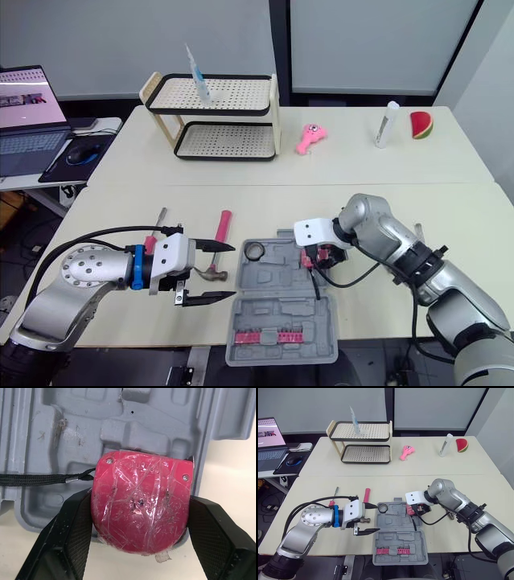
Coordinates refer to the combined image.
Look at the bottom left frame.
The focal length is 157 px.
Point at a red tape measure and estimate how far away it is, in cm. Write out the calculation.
Position in the image: (140, 511)
Endpoints: (132, 553), (147, 453)
Size in the image = √((147 − 132)² + (553 − 453)²) = 101 px
Physical size ≈ 5.6 cm
Distance = focal length × physical size / size in the image = 157 × 5.6 / 101 = 8.7 cm
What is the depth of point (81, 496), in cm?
8.4
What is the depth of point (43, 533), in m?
0.06
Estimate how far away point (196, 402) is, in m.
0.11
